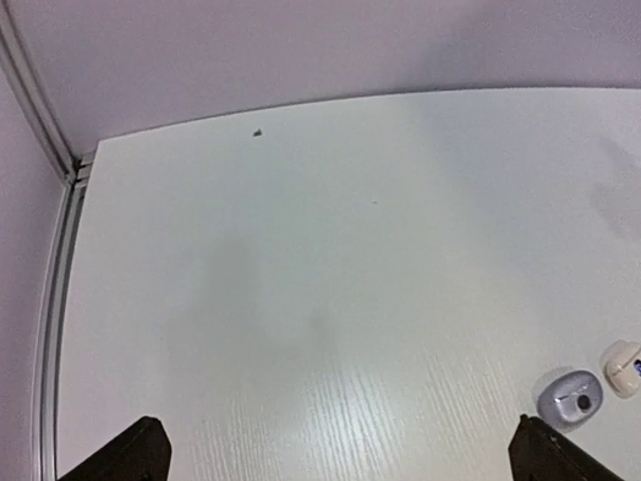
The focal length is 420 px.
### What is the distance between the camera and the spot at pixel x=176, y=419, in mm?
325 mm

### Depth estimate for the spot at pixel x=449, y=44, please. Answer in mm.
541 mm

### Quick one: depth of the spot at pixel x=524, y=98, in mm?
595 mm

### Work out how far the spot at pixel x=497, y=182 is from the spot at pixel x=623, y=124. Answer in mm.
341 mm

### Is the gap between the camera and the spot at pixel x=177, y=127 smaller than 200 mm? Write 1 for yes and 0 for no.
0

